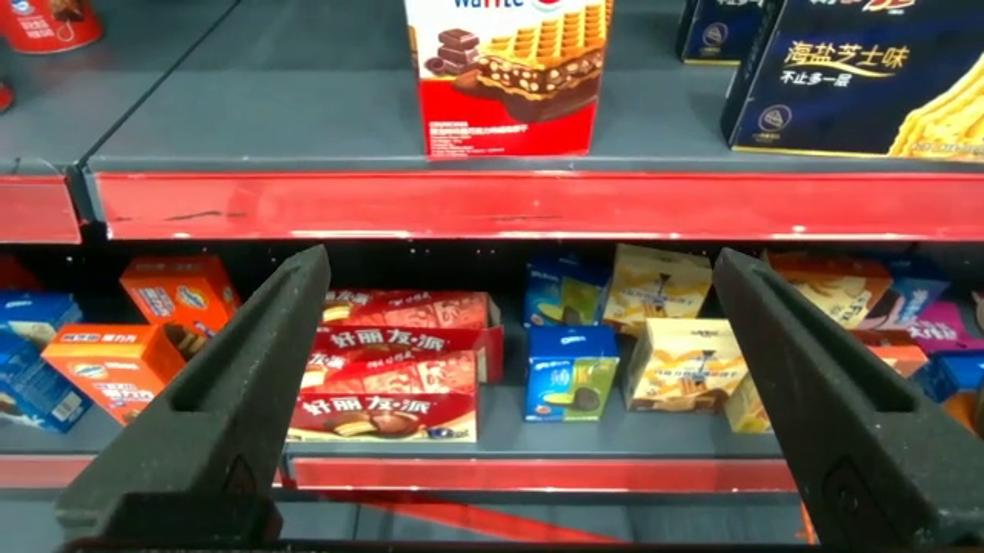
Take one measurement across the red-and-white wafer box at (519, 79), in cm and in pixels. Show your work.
True span ~ 8.5 cm
Edge pixels: (418, 79), (600, 79)
Apparent span = 600 - 418 = 182 px
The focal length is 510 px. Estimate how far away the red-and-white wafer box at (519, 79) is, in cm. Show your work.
Distance = focal length * true span / apparent span = 510 * 8.5 / 182 = 23.8 cm
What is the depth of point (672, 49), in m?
0.361
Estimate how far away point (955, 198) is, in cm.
26.7
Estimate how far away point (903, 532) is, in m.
0.067
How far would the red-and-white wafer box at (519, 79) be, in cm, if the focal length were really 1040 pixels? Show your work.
Distance = focal length * true span / apparent span = 1040 * 8.5 / 182 = 48.6 cm
